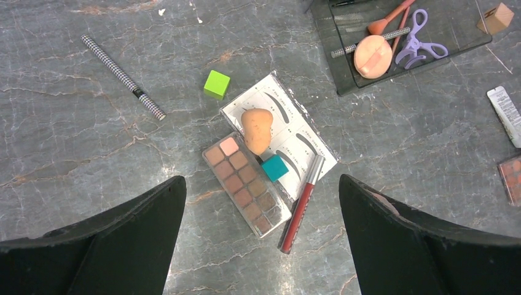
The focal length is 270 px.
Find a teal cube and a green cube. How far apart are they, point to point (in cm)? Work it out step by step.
Teal cube: at (274, 167), depth ≈ 32.1 cm
Green cube: at (216, 83), depth ≈ 31.5 cm
Difference across the image ≈ 12.1 cm
Depth difference = 32.1 − 31.5 = 0.6 cm
Total distance = √(difference across the image² + depth difference²) = √(12.1² + 0.6²) = 12.1 cm
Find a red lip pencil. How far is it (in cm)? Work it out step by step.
Pixel: (301, 206)
Edges: (283, 253), (320, 155)
Apparent span = √((320 − 283)² + (253 − 155)²) = 105 px
Real span ≈ 13.2 cm
Depth = focal length × real span / apparent span = 270 × 13.2 / 105 = 33.9 cm
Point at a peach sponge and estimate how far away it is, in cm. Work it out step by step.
Pixel: (256, 128)
Edges: (257, 108), (257, 155)
Apparent span = 155 − 108 = 47 px
Real span ≈ 5.7 cm
Depth = focal length × real span / apparent span = 270 × 5.7 / 47 = 32.7 cm
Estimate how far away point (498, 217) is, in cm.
41.8
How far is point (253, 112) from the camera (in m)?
0.312
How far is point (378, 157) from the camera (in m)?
0.381
